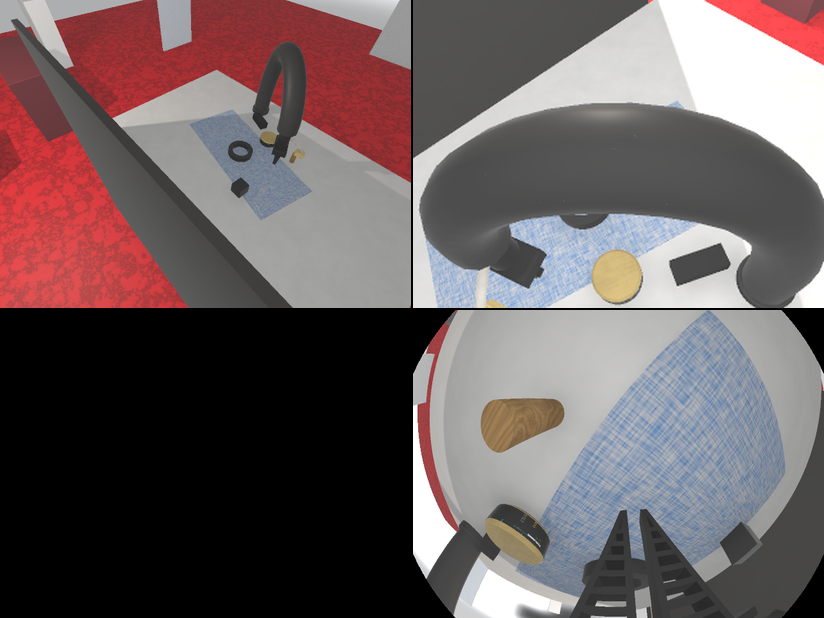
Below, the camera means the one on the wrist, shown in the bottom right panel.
Depth comparison between the cube seen at (741, 543) and the cylinder seen at (518, 420): which is farther?
the cube

Distance from the block seen at (490, 546) to the cylinder seen at (518, 420)?
around 24.5 cm

Please report the distance between the lens and the can seen at (517, 534).
around 9.8 cm

Find the depth of the spot at (647, 329).
around 6.4 cm

How far off is the spot at (601, 449) from whoever took this picture?
around 9.9 cm

Out of the spot at (484, 461) and the block seen at (490, 546), which is closer in?
the spot at (484, 461)

Need the farther of the spot at (542, 571) and the spot at (720, 412) from the camera.
the spot at (542, 571)

Please verify whether the lens is less than 6 cm from the spot at (589, 384). Yes or no?
no

